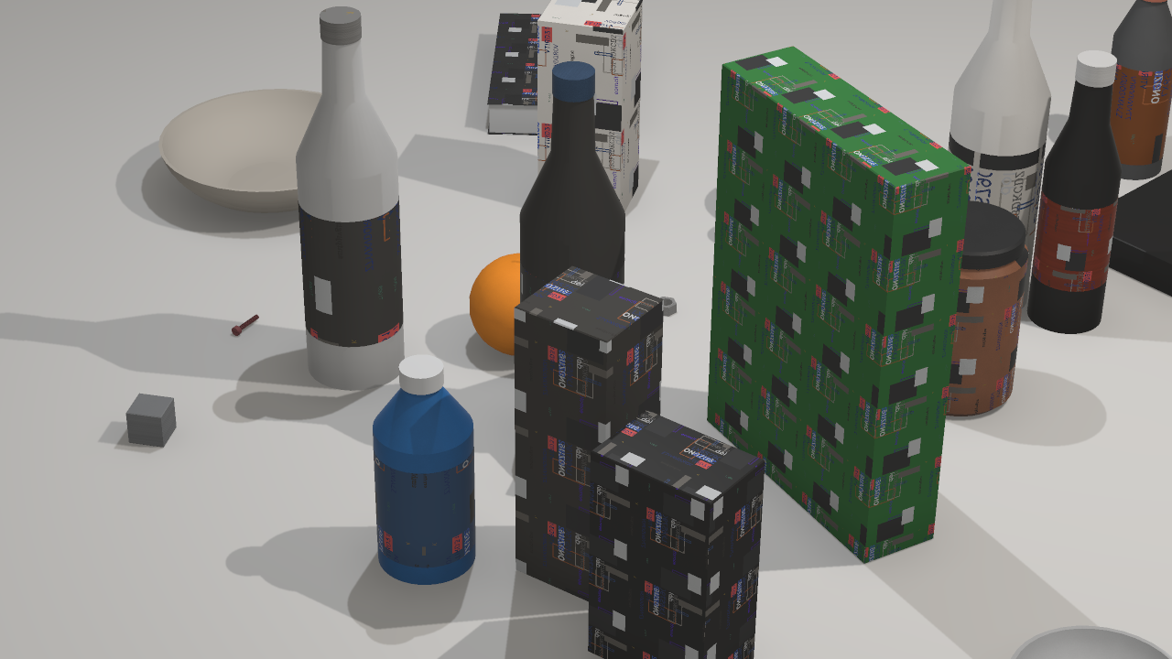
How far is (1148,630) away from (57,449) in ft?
2.635

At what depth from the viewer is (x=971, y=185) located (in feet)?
6.541

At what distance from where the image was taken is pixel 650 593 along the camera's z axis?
1.623 metres

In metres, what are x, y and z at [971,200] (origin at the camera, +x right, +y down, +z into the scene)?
(0.294, -0.098, 1.919)

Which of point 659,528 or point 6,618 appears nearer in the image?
point 659,528

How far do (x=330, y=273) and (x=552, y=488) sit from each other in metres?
0.300

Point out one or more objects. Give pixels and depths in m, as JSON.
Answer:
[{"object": "bottle", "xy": [424, 479], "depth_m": 1.700}, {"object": "block", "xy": [151, 420], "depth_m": 1.874}]

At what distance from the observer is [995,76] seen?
1.951 metres

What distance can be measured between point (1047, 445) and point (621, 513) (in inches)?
17.24

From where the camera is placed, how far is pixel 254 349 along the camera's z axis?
2003 millimetres

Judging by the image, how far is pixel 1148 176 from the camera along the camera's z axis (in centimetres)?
225.5

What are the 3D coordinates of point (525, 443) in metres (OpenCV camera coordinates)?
(-0.041, 0.077, 1.699)

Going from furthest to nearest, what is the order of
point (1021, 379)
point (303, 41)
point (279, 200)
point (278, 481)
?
point (303, 41) → point (279, 200) → point (1021, 379) → point (278, 481)

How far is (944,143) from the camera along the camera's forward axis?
2310 millimetres

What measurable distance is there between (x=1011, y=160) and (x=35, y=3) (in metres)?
1.077

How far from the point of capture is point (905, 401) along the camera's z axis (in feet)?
5.619

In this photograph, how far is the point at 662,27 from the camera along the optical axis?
2.515 metres

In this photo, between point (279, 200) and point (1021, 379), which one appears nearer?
point (1021, 379)
